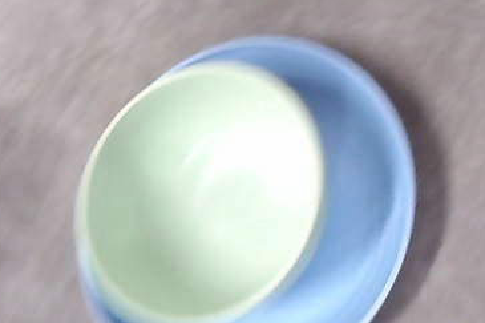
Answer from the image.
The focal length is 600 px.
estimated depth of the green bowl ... 34.4 cm
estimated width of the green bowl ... 13.6 cm
